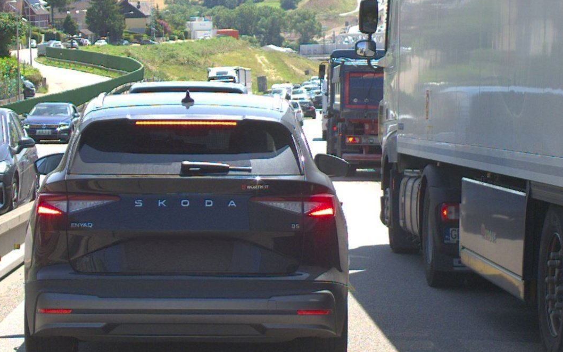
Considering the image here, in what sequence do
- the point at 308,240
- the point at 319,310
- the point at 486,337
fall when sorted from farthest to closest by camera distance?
the point at 486,337 > the point at 308,240 > the point at 319,310

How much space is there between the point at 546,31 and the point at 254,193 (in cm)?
231

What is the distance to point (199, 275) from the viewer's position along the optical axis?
936 cm

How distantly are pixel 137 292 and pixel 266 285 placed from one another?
2.18 ft

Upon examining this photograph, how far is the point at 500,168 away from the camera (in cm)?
1224

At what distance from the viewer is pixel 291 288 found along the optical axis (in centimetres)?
939

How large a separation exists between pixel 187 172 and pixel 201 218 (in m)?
0.25

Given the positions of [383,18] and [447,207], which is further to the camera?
[383,18]

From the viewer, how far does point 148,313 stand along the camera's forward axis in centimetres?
927

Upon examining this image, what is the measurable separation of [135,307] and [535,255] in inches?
122

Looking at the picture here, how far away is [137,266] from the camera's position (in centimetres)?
936

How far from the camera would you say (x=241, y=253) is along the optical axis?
938 centimetres

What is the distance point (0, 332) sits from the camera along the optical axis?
40.9 ft

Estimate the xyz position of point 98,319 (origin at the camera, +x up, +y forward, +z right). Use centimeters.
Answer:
(-73, 929, -93)

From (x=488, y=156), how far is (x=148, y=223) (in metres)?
4.21

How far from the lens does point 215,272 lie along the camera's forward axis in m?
9.37

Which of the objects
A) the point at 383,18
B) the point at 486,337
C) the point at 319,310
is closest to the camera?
the point at 319,310

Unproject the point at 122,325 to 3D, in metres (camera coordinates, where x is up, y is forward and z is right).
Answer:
(-0.76, 9.31, -0.81)

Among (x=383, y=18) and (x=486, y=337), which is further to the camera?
(x=383, y=18)

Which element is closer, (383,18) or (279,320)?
(279,320)

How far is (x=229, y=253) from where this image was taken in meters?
9.37

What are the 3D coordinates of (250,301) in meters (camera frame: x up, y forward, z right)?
(-0.64, 9.35, -0.16)

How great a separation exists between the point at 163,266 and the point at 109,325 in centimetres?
41
